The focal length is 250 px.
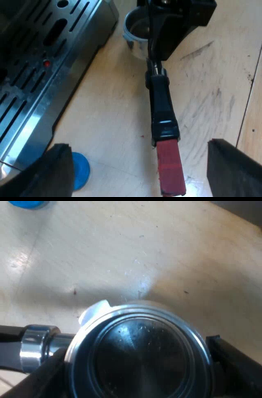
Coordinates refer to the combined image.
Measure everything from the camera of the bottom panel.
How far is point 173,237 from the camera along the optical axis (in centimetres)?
21.0

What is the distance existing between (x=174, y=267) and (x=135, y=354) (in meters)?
0.124

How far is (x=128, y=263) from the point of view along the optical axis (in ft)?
0.723

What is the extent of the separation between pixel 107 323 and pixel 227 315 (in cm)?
14.4

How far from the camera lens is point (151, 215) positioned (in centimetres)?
21.1

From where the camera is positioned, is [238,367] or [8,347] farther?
[8,347]

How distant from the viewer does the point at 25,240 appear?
0.769 ft

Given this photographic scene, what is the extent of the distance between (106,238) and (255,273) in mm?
127

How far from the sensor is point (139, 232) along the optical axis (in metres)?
0.214

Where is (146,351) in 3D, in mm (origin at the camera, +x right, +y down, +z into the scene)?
(5, 20, 106)

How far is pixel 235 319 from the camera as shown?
21.1 cm

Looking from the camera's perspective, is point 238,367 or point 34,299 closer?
point 238,367

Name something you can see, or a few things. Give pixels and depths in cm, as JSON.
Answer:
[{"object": "wooden table", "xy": [122, 254], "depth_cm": 22.0}, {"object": "chrome collar", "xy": [34, 347], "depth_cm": 11.8}]

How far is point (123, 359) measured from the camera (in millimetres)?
105

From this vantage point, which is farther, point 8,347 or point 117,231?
point 117,231

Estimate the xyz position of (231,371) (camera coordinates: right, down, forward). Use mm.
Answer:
(35, 25, 92)

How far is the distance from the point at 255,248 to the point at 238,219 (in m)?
0.027

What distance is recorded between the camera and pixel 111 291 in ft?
0.744
